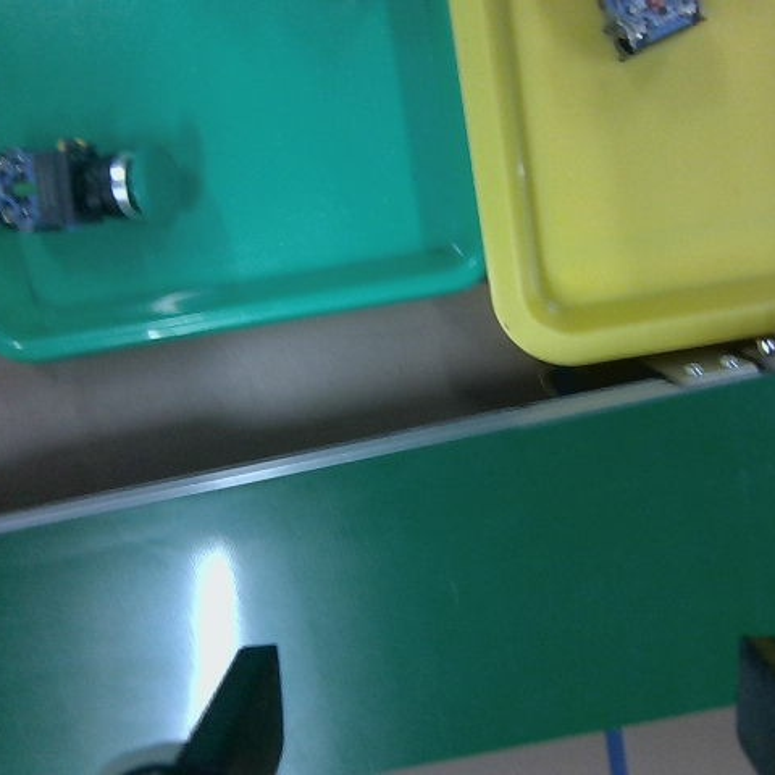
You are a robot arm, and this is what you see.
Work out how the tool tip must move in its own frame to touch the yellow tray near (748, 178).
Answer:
13.0cm to the right, 13.5cm up, 21.4cm forward
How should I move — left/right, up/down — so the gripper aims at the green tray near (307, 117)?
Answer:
7.9cm to the left, 16.2cm up
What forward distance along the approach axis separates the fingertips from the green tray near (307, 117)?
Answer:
21.1cm
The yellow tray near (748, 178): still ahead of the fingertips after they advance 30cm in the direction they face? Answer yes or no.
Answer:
no
